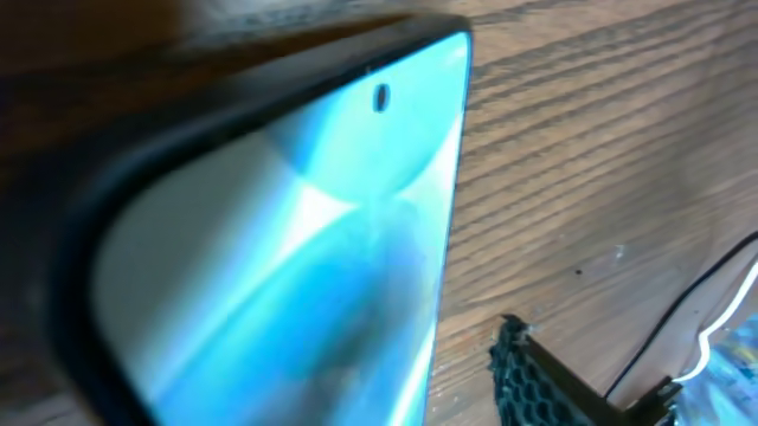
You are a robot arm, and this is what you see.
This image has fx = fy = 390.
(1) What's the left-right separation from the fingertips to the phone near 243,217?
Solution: 0.020 m left
